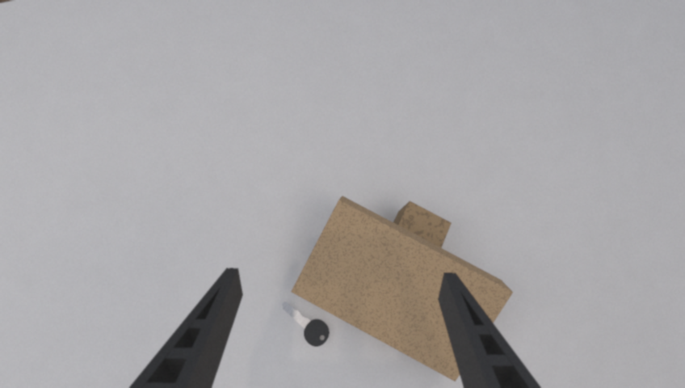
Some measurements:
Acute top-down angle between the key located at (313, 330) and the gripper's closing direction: 29 degrees
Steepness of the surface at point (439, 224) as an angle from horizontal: 0 degrees
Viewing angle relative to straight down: 19 degrees
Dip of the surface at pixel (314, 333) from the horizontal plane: 0 degrees
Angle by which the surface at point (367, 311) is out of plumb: 62 degrees
